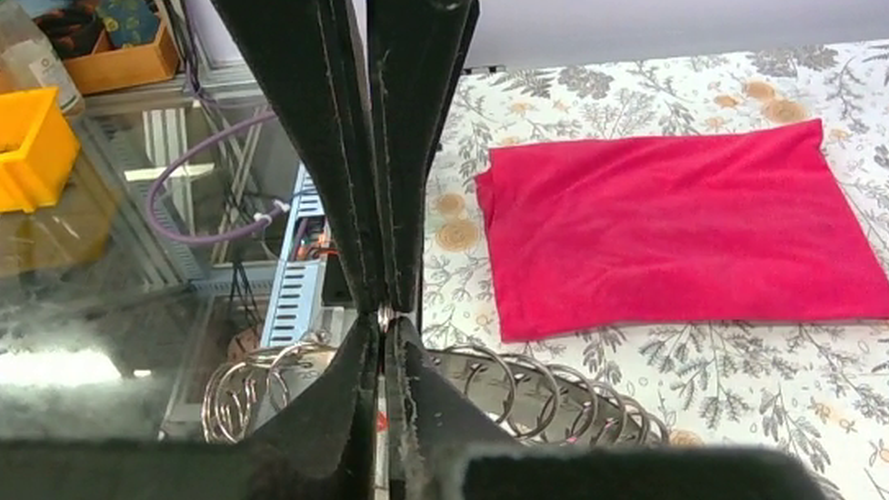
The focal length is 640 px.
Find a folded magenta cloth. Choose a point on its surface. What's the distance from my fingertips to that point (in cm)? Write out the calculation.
Where the fingertips would meet: at (385, 328), depth ~ 14.9 cm
Folded magenta cloth: at (678, 233), depth ~ 52.6 cm
Ahead = object depth - fingertip depth = 52.6 - 14.9 = 37.7 cm
Right of the fingertips ~ 23.9 cm
Down from the fingertips ~ -3.1 cm
Distance = sqrt(ahead**2 + right**2 + down**2) = sqrt(37.7**2 + 23.9**2 + (-3.1)**2) = 44.7 cm
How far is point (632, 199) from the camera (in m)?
0.56
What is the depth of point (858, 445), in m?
0.41
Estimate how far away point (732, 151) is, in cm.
57.7
